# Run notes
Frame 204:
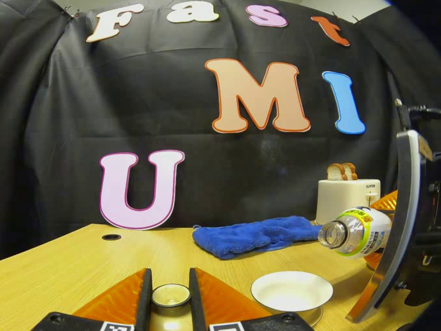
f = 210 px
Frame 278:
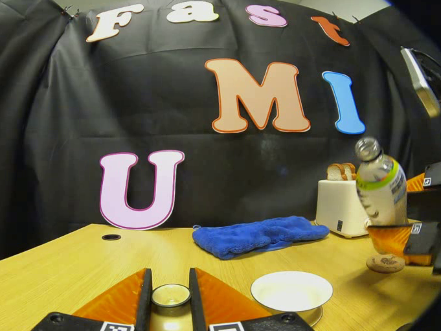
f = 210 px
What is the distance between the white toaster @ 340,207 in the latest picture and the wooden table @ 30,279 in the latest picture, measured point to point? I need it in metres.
About 0.802m
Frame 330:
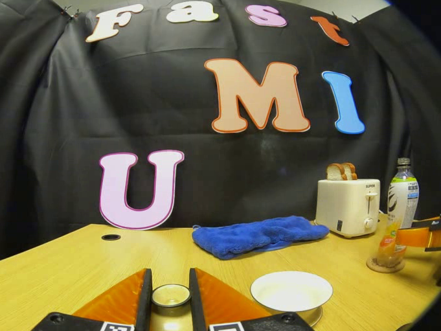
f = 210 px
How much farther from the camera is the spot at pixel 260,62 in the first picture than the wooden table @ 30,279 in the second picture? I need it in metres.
0.621m
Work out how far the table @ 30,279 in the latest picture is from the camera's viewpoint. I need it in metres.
About 0.179m
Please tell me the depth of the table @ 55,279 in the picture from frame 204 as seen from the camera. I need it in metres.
About 0.213m
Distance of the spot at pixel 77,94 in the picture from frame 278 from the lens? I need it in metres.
About 0.694m
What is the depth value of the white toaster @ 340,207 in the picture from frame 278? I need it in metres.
About 0.574m
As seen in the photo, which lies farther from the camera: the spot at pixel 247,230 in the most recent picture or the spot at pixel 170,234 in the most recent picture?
The spot at pixel 170,234 in the most recent picture
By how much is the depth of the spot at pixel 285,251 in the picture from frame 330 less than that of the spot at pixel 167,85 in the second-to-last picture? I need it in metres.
0.314m
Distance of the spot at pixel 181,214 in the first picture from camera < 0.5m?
No
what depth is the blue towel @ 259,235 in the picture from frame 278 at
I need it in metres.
About 0.477m
